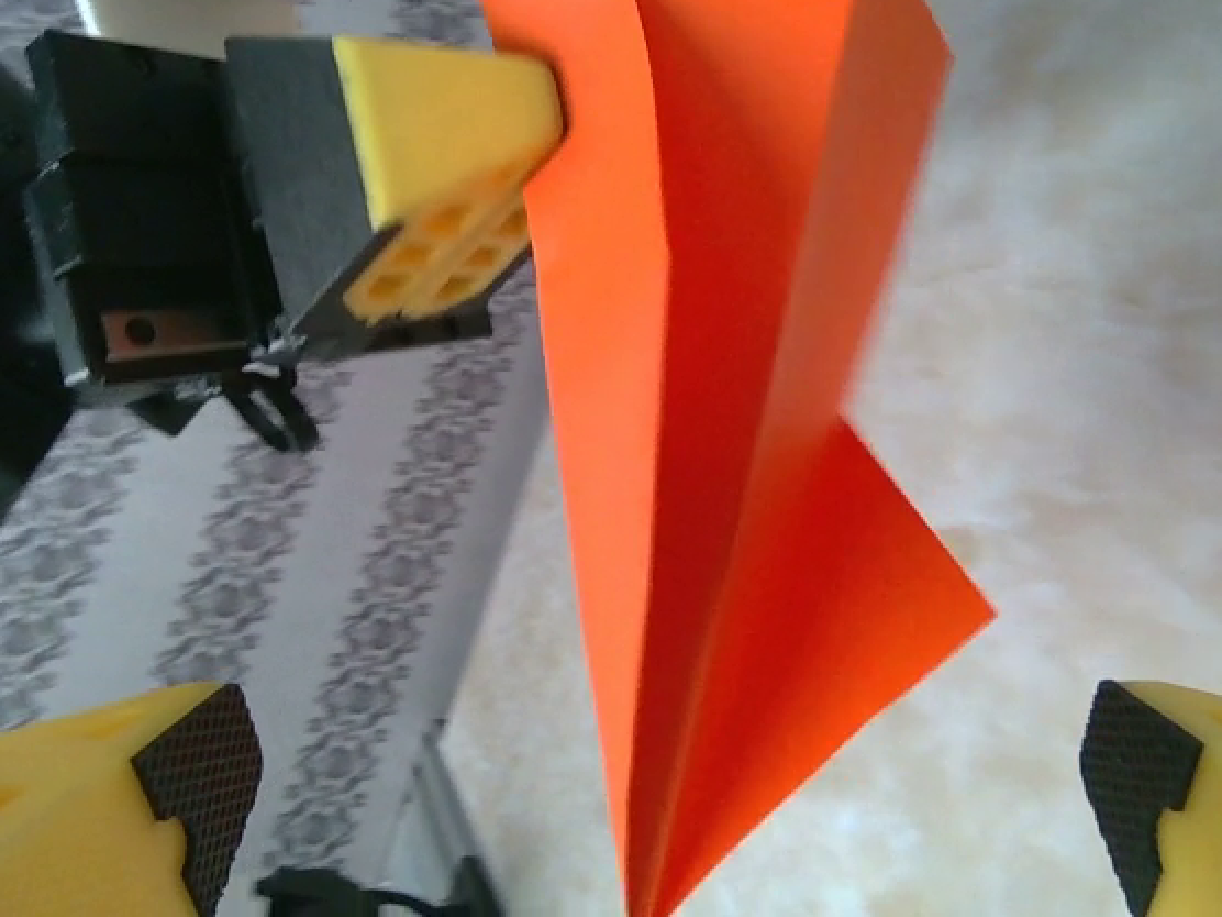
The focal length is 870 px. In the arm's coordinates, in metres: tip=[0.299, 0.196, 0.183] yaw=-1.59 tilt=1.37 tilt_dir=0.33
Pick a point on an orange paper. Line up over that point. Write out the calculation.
Orange paper: at (743, 42)
Going straight down, the gripper lands: right of the picture
Error right in the picture ≈ 0.029 m, after correcting for the viewing angle (in raw pixels, the point is left of the landing spot)
Error up in the picture ≈ 0.099 m
Picture right, in the arm's axes = (cos(yaw), sin(yaw)) = (cos(-1.59), sin(-1.59)) = (-0.019, -1.000)
Picture up, in the arm's axes = (-sin(yaw), cos(yaw)) = (1.000, -0.019)
Move = error right · picture right + error up · picture up = 0.029 · (-0.019, -1.000) + 0.099 · (1.000, -0.019) = (0.098, -0.031) m
New position = tip + move = (0.299, 0.196) + (0.098, -0.031) = (0.397, 0.165) m
Distance to move = √(0.098² + (-0.031)²) = 0.103 m
Lined up already (within 0.02 m)? 0.103 ≥ 0.02, so no
